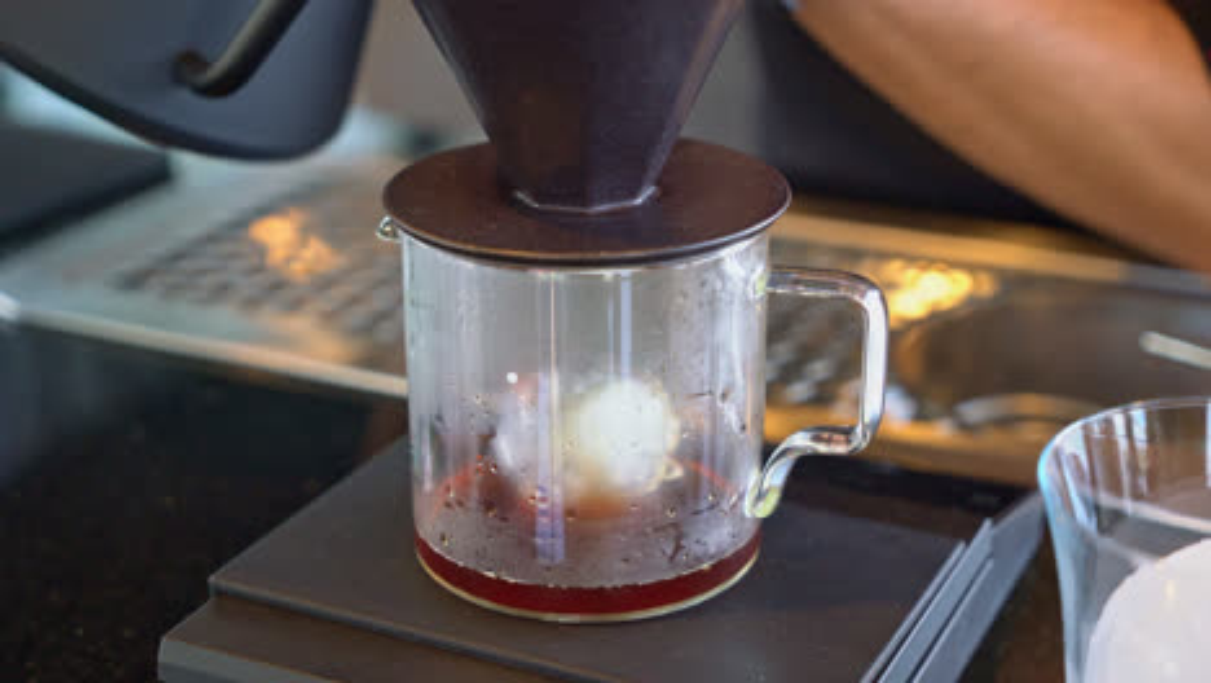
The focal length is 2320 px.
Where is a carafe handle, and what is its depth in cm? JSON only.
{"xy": [868, 397], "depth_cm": 58.0}
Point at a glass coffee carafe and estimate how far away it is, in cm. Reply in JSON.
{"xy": [601, 425], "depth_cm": 57.5}
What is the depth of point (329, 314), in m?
0.824
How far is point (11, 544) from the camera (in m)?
0.669
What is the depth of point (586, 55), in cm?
52.8
